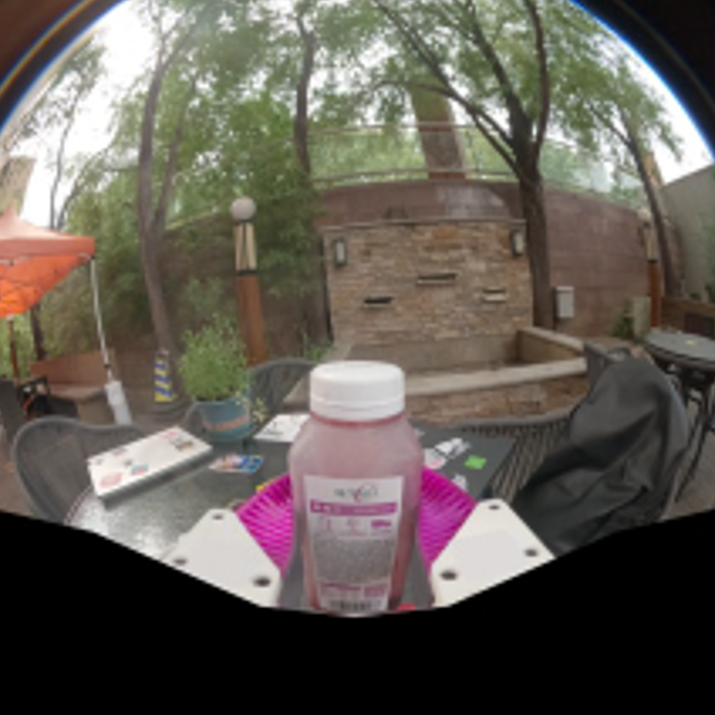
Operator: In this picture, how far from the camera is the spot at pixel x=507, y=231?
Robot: Around 3.11 m
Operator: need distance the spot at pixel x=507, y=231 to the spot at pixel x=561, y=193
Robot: Around 1.25 m
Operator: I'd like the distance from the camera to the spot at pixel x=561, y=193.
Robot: Around 2.88 m
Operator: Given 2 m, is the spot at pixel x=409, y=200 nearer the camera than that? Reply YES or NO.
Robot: NO
